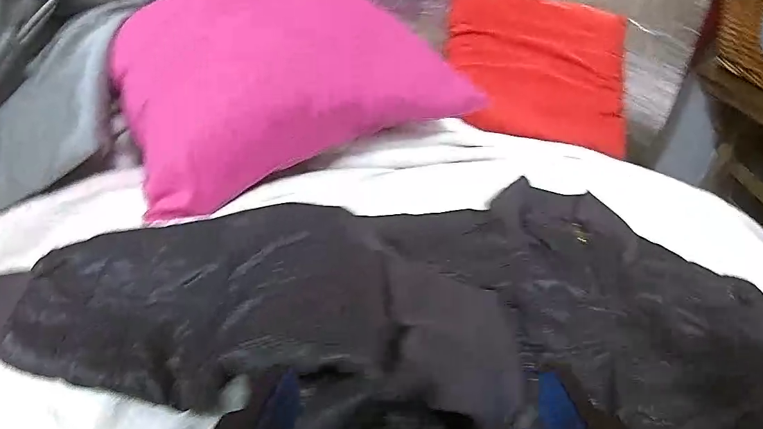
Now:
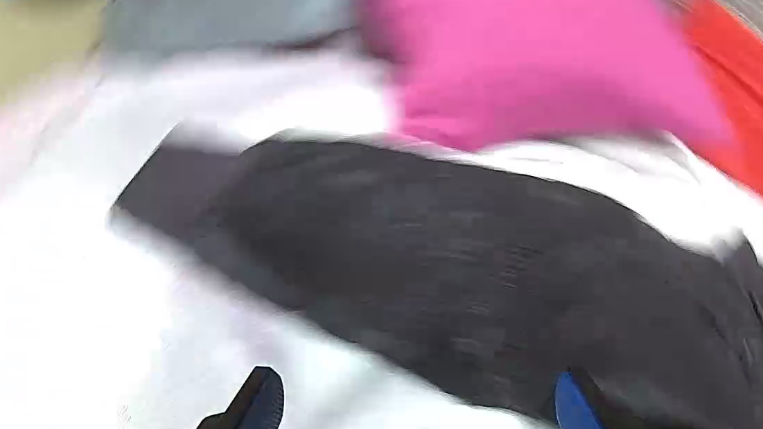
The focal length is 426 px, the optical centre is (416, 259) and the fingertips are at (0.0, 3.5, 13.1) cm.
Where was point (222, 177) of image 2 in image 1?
[17, 295]
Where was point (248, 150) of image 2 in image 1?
[33, 267]
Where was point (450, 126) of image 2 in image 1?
[186, 197]
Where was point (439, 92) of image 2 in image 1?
[171, 170]
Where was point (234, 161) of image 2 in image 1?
[24, 279]
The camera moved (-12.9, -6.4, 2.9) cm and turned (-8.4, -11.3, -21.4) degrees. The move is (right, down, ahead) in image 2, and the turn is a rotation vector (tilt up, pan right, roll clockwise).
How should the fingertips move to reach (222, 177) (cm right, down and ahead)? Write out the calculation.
In image 1: (17, 295)
Lens distortion: too large to triangulate
Depth by eye: about 25.1 cm
Right of the camera: about -12.5 cm
Down from the camera: about -5.3 cm
Offset = (right, down, depth) - fingertips = (-12.5, -5.3, 25.1) - (0.0, 3.5, 13.1) = (-12.5, -8.8, 12.0) cm
Between the fingers? no
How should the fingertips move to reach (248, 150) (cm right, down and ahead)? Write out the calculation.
In image 1: (33, 267)
Lens distortion: too large to triangulate
Depth by eye: about 27.3 cm
Right of the camera: about -11.7 cm
Down from the camera: about -7.6 cm
Offset = (right, down, depth) - fingertips = (-11.7, -7.6, 27.3) - (0.0, 3.5, 13.1) = (-11.7, -11.1, 14.2) cm
Between the fingers? no
